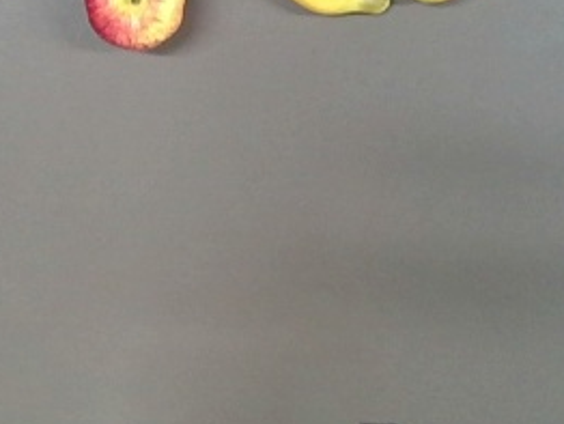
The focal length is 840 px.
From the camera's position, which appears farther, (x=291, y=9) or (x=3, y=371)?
(x=3, y=371)

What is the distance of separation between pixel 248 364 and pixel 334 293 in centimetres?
9.3

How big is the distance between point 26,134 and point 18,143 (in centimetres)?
1.0

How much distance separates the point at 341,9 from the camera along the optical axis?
610 millimetres

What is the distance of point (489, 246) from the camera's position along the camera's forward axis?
26.95 inches

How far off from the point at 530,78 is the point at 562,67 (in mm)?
25

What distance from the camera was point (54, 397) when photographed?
2.294 ft

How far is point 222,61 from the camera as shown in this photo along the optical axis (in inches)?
25.16

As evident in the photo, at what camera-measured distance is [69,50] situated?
0.63 m

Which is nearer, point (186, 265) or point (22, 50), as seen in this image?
point (22, 50)

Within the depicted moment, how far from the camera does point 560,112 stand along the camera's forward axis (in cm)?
66.2

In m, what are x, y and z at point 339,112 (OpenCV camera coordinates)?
(0.042, -0.077, 0.653)

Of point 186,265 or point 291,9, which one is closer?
point 291,9

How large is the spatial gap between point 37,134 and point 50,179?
0.04 m

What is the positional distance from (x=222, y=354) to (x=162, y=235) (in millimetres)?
111

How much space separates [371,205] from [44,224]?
0.26 meters

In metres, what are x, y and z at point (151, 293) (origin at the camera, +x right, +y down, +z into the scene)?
(-0.108, 0.066, 0.681)

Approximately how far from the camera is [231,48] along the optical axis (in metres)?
0.64

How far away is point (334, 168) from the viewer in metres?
0.66

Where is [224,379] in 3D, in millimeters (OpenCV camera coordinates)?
(-49, 138, 702)

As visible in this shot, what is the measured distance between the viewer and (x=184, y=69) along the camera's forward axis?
0.64 m
